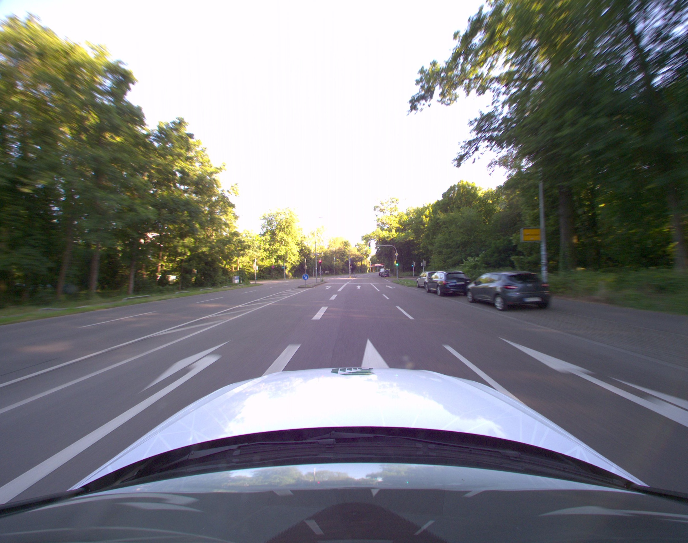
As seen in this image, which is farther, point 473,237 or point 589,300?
point 473,237

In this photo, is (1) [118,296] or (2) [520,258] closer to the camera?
(2) [520,258]

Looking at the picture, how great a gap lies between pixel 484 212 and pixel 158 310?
3853 centimetres

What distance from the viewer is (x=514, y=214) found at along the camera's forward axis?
3119cm

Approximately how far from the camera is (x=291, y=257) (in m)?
55.7

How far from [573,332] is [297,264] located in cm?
5688

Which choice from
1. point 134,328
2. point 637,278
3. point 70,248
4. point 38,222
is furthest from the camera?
point 70,248

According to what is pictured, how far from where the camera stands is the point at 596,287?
11070 mm

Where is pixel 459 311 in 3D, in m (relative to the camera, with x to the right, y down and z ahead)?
(4.15, 1.53, 9.69)

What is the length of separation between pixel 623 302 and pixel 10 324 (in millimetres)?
20852

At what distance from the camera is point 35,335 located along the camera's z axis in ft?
22.2

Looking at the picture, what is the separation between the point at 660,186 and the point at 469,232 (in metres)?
24.9

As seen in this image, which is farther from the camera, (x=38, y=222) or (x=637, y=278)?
(x=38, y=222)

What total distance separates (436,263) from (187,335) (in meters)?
28.8

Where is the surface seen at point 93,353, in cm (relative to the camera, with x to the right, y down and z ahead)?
(-503, 162, 508)

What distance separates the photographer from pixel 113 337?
635cm

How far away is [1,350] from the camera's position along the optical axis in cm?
538

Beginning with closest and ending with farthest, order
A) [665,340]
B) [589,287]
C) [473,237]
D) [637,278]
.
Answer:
[665,340], [637,278], [589,287], [473,237]

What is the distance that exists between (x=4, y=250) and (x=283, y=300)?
46.0 ft

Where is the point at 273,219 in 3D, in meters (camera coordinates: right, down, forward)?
(-15.47, -10.25, 52.88)

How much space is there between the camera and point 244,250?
32.3 meters

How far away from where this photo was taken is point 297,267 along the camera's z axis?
63777mm

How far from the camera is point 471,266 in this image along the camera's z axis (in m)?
21.2
